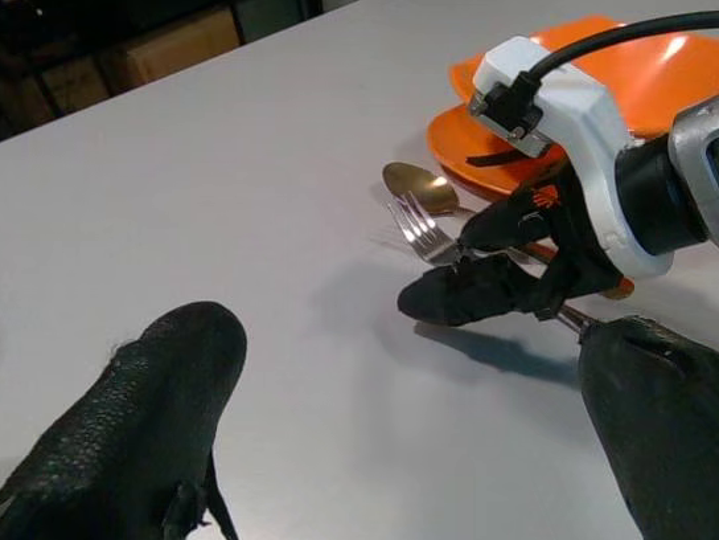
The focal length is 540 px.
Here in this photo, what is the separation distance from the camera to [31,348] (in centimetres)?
34.2

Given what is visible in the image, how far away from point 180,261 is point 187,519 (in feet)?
1.098

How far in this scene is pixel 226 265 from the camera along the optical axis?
1.241 feet

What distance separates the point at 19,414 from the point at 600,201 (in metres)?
0.317

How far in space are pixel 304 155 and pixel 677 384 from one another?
0.439 metres

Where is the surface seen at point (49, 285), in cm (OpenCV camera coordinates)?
(-22.4, 1.1, 39.3)

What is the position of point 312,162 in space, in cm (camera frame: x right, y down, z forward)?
(-4.0, -9.4, 47.4)

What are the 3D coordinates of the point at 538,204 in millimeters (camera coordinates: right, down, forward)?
(81, -29, 243)

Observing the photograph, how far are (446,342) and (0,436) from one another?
24.7cm

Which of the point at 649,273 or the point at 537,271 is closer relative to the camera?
the point at 649,273

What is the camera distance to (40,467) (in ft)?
0.200

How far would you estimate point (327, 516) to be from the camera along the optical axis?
0.230 meters

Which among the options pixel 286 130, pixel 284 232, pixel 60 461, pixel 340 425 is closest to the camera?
pixel 60 461

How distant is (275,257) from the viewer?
14.84 inches

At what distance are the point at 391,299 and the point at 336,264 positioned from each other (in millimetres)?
55

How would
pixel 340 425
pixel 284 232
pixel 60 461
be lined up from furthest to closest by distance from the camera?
1. pixel 284 232
2. pixel 340 425
3. pixel 60 461

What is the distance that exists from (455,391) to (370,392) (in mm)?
43

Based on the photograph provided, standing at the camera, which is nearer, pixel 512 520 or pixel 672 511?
pixel 672 511

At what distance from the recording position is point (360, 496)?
234 millimetres

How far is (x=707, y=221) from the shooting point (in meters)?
0.190

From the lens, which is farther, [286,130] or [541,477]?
[286,130]

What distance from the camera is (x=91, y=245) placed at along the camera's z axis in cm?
42.5

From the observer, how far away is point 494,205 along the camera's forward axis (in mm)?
276
